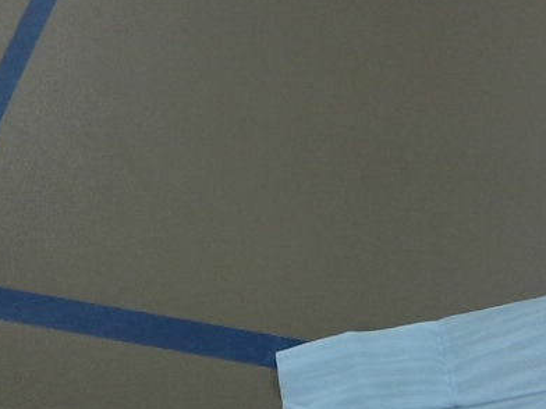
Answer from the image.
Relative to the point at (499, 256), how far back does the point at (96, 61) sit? ~48mm
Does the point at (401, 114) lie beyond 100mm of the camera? Yes
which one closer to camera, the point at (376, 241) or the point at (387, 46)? The point at (376, 241)
